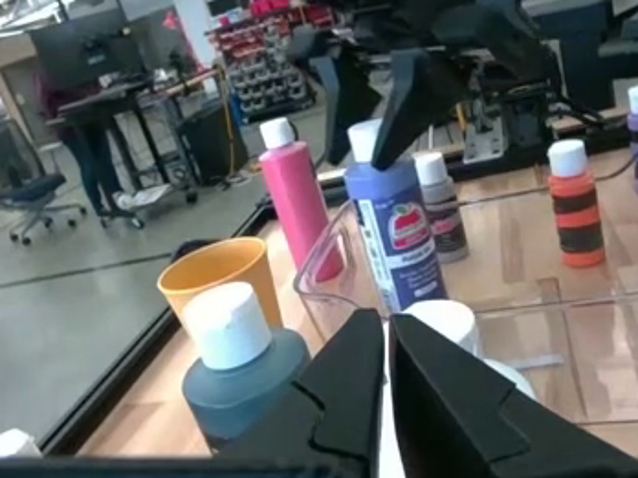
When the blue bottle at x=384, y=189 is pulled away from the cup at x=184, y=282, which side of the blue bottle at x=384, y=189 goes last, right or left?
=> left
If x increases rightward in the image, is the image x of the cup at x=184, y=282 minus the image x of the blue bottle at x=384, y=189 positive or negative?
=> negative
